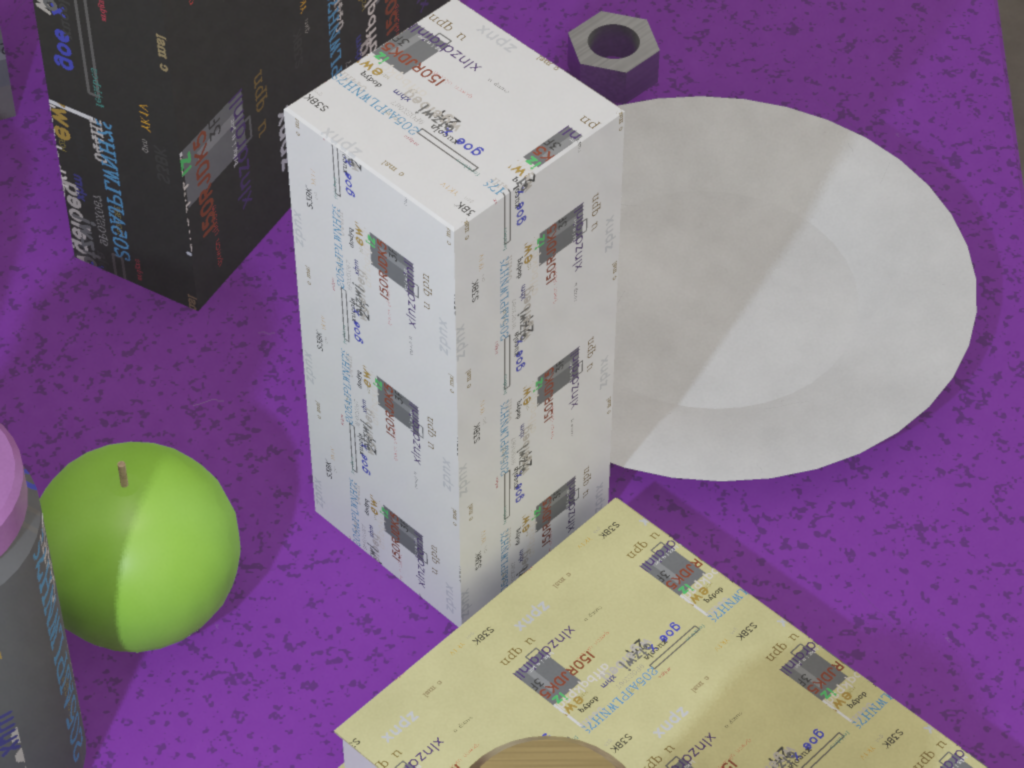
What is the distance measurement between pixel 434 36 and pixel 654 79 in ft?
0.899

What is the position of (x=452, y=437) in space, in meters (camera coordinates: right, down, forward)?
(-0.018, 0.016, 0.871)

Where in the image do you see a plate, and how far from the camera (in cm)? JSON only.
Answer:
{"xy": [775, 292], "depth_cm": 104.0}

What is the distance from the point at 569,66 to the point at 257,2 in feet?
0.581

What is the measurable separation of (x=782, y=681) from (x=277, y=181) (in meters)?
0.286

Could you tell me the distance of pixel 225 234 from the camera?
1.033 m

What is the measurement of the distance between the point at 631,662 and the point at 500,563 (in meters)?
0.059

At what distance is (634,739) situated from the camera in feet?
2.911

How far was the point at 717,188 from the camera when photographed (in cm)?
107.5

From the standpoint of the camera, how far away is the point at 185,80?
3.154 ft

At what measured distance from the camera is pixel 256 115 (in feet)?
3.341

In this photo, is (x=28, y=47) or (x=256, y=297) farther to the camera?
(x=28, y=47)

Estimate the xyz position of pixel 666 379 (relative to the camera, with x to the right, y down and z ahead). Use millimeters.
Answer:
(55, -2, 1011)

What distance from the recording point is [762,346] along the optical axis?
1.022 m

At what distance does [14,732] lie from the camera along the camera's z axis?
0.845 metres

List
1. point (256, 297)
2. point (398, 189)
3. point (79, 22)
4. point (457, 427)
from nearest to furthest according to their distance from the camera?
point (398, 189) < point (457, 427) < point (79, 22) < point (256, 297)

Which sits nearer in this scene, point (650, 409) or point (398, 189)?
point (398, 189)

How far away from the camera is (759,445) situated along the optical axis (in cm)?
98.1
